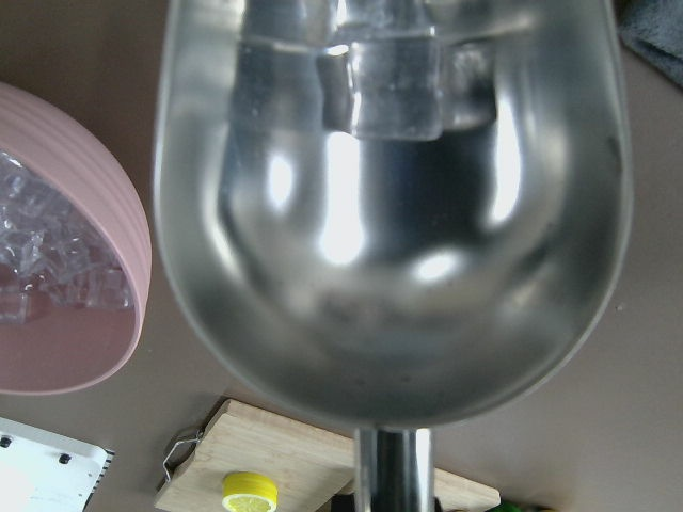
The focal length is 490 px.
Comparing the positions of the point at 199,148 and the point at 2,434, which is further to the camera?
the point at 2,434

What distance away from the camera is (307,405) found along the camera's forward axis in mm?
114

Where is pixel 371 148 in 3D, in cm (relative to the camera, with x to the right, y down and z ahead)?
(0.9, -3.1, 14.5)

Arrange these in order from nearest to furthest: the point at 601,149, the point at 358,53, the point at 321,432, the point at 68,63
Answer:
the point at 358,53 → the point at 601,149 → the point at 68,63 → the point at 321,432

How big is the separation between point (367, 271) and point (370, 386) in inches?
1.27

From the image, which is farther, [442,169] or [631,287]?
[631,287]

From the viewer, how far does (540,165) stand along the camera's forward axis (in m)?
0.147

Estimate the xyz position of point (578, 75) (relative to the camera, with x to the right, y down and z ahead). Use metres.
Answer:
(0.081, -0.061, 0.168)

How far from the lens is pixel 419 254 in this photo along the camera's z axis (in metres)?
0.137

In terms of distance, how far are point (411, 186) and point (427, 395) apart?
6.0cm

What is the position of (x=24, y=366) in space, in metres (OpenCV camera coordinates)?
(-0.207, 0.073, 0.319)

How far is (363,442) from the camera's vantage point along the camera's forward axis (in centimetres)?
11.0

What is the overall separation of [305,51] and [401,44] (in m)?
0.029

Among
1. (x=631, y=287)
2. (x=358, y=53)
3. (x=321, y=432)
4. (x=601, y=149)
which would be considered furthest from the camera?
(x=321, y=432)

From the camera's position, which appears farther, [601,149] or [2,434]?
[2,434]

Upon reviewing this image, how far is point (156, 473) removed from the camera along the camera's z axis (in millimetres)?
567

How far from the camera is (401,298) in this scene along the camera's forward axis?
0.130 metres

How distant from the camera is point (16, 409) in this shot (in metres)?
0.494

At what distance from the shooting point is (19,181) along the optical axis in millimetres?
259

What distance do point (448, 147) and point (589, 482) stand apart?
538 millimetres

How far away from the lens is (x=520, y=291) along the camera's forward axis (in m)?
0.134

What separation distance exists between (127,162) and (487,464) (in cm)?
45.5

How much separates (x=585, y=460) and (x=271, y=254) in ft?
1.666
